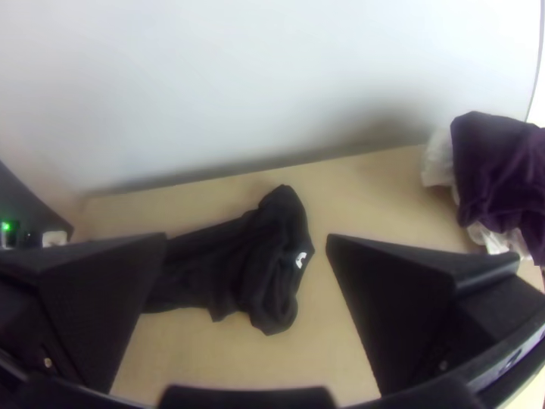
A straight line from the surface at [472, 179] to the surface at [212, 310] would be 44.5 centimetres long.
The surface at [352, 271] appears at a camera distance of 9.1 centimetres.
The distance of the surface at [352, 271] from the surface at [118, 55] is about 65.9 centimetres.
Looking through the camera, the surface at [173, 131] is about 66.5 centimetres away.
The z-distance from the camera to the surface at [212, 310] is 41.0 centimetres.
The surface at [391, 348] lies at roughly 6.5 centimetres from the camera.
